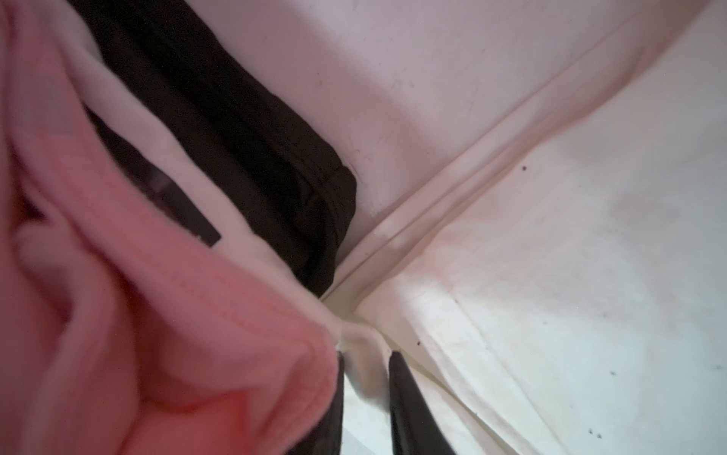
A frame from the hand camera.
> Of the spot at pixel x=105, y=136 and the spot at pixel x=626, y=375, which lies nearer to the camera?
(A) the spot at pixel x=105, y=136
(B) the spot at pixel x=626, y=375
A
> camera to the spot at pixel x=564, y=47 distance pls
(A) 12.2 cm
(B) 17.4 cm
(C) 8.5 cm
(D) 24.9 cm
C
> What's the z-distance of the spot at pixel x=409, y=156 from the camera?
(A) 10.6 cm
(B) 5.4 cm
A
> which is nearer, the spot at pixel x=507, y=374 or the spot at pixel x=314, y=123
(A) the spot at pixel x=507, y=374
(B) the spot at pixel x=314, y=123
B
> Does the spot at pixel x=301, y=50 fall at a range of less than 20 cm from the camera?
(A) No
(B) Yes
B
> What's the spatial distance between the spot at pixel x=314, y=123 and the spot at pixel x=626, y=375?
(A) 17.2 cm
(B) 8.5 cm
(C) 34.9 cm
A
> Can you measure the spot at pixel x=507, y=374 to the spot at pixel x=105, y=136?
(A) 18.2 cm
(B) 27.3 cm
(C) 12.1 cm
A
